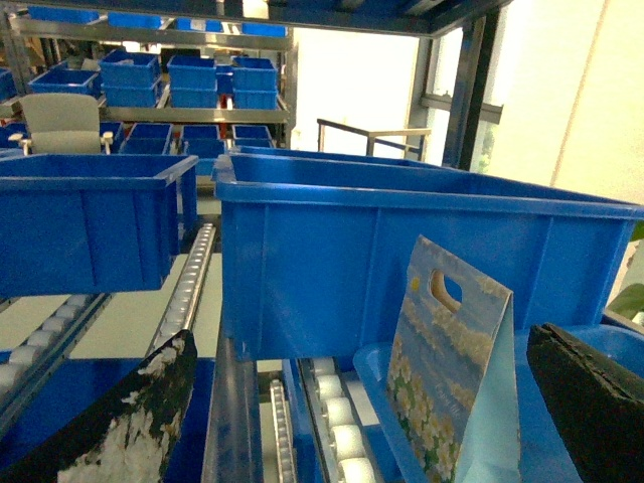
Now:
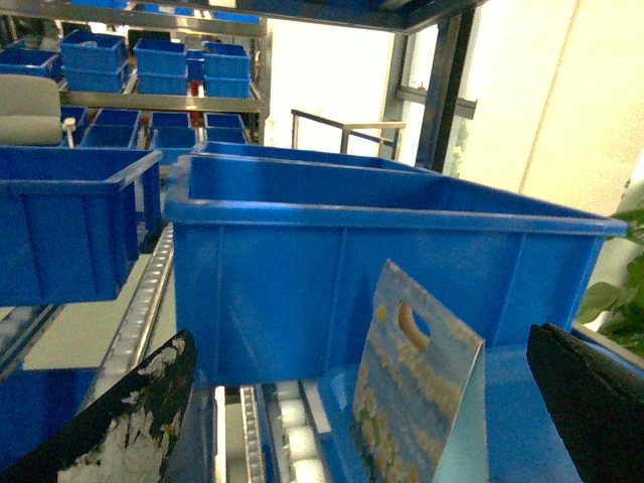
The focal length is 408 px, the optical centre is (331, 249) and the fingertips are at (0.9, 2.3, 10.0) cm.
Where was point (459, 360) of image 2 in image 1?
[490, 312]
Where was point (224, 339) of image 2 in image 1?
[267, 314]
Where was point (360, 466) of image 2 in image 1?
[397, 428]
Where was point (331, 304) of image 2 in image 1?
[366, 283]
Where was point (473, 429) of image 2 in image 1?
[504, 375]
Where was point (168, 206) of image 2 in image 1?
[220, 187]
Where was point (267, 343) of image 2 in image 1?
[306, 319]
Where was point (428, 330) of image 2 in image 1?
[459, 292]
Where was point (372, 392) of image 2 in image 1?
[407, 360]
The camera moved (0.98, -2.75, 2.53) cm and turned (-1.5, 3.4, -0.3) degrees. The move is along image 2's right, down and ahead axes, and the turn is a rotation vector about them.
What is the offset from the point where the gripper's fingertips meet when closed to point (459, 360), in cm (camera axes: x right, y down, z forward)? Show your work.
Same point in image 1: (490, 312)
Lens distortion: small
Without the rotation = (490, 312) rotated by (1.5, -3.4, 0.3) degrees = (462, 301)
Shift in y = 301 - 360 = -59 px
Pixels from centre = 301 - 249 = 52 px
Depth = (focal length * move down - pixels from centre * move ahead) / shift = (408 * (-2.75) - 52 * 2.53) / (-59) = (-1122 - 131.56) / (-59) = -1253.56 / (-59) = 21.2 cm
Right of the camera = (x - centre x) * depth / focal length = (459 - 331) * 21.2 / 408 = 6.7 cm
Down from the camera = (y - centre y) * depth / focal length = (360 - 249) * 21.2 / 408 = 5.8 cm
Offset = (right, down, depth) - fingertips = (6.7, 5.8, 21.2) - (0.9, 2.3, 10.0) = (5.8, 3.5, 11.2) cm
Between the fingers? no
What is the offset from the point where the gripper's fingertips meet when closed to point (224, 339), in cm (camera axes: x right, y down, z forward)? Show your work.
Same point in image 1: (267, 314)
Lens distortion: small
Without the rotation = (267, 314) rotated by (1.5, -3.4, 0.3) degrees = (242, 303)
Shift in y = 303 - 339 = -36 px
Pixels from centre = 303 - 249 = 54 px
Depth = (focal length * move down - pixels from centre * move ahead) / shift = (408 * (-2.75) - 54 * 2.53) / (-36) = (-1122 - 136.62) / (-36) = -1258.62 / (-36) = 35.0 cm
Right of the camera = (x - centre x) * depth / focal length = (224 - 331) * 35.0 / 408 = -9.2 cm
Down from the camera = (y - centre y) * depth / focal length = (339 - 249) * 35.0 / 408 = 7.7 cm
Offset = (right, down, depth) - fingertips = (-9.2, 7.7, 35.0) - (0.9, 2.3, 10.0) = (-10.1, 5.4, 25.0) cm
Between the fingers? no
